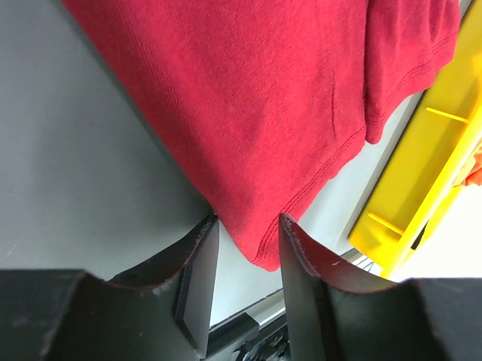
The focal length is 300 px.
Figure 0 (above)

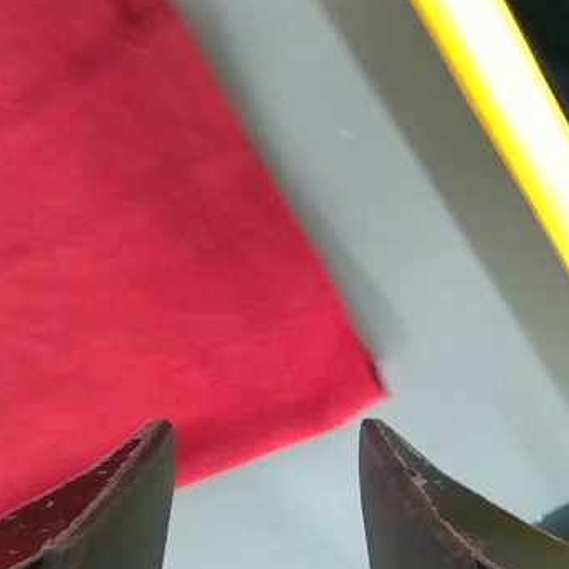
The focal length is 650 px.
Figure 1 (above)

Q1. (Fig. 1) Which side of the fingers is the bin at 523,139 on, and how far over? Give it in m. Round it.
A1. 0.05 to the right

